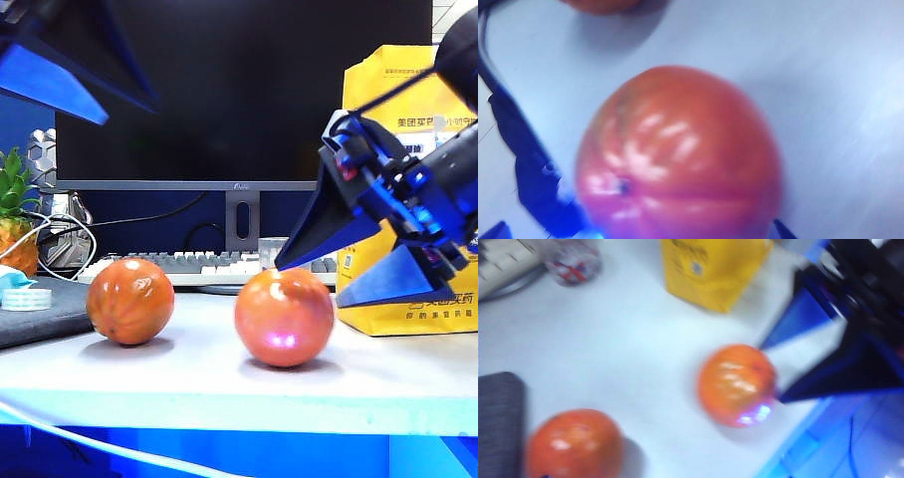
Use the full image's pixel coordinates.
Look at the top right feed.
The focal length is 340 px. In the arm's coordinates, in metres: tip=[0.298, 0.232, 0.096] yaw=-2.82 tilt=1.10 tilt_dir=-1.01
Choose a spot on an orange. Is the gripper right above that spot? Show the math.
Orange: pixel (678, 167)
Spot straight below the gripper: (652, 229)
Gap right in the image ≈ 0.010 m
Gap up in the image ≈ 0.017 m
Image right, in the arm's axes = (cos(yaw), sin(yaw)) = (cos(-2.82), sin(-2.82)) = (-0.949, -0.316)
Image up, in the arm's axes = (-sin(yaw), cos(yaw)) = (0.316, -0.949)
Move = gap right · image right + gap up · image up = 0.010 · (-0.949, -0.316) + 0.017 · (0.316, -0.949) = (-0.004, -0.019) m
Goal = tip + move = (0.298, 0.232) + (-0.004, -0.019) = (0.294, 0.213) m
Distance to move = √((-0.004)² + (-0.019)²) = 0.019 m
Lined up (within 0.02 m)? 0.019 < 0.02, so yes
